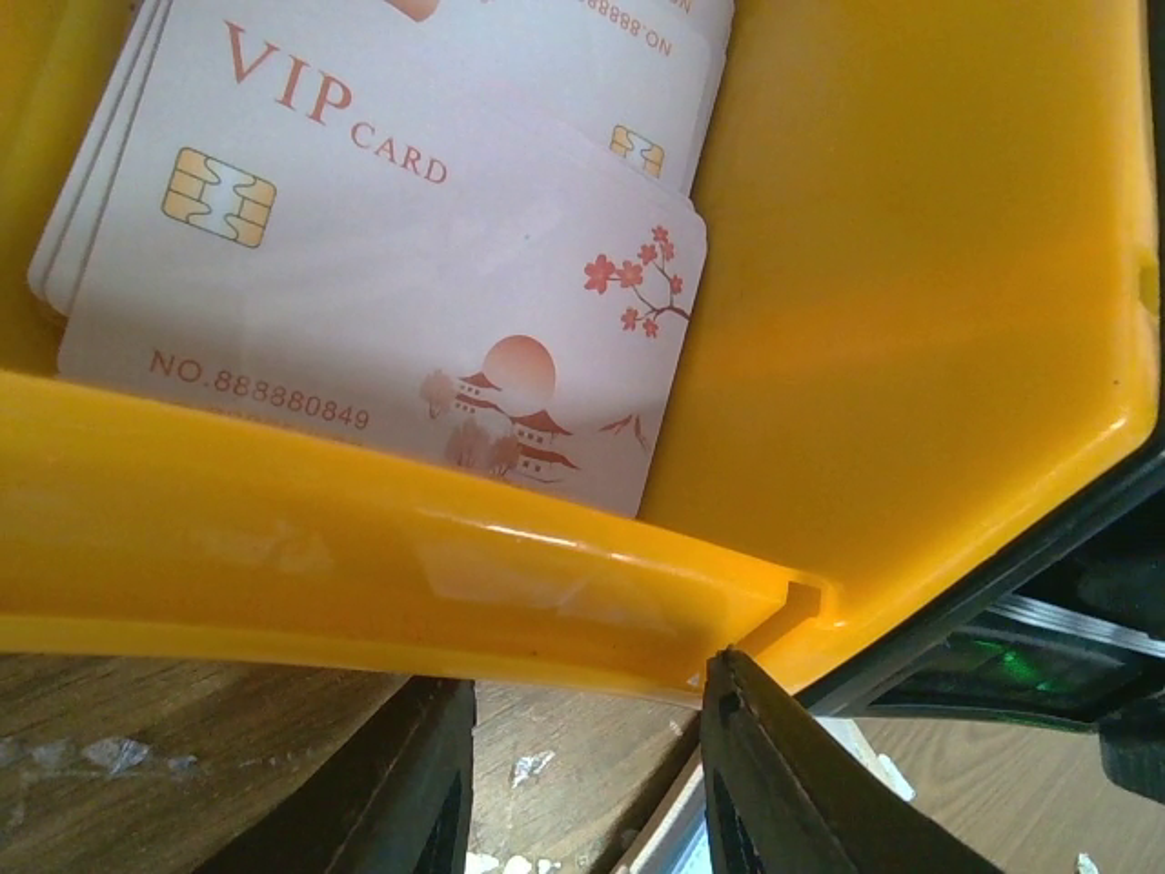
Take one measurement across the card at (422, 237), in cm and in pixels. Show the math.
Real size ≈ 8.4 cm
Opposite edges: (120, 163), (691, 303)
Size in pixels = sqrt((691 - 120)^2 + (303 - 163)^2) = 588 px
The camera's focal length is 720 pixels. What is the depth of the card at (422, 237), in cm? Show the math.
Distance = focal length * real size / size in pixels = 720 * 8.4 / 588 = 10.3 cm
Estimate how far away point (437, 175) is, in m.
0.10
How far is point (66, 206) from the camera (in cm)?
8.1
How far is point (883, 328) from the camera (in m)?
0.10
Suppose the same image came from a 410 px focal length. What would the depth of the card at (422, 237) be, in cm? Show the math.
Distance = focal length * real size / size in pixels = 410 * 8.4 / 588 = 5.9 cm
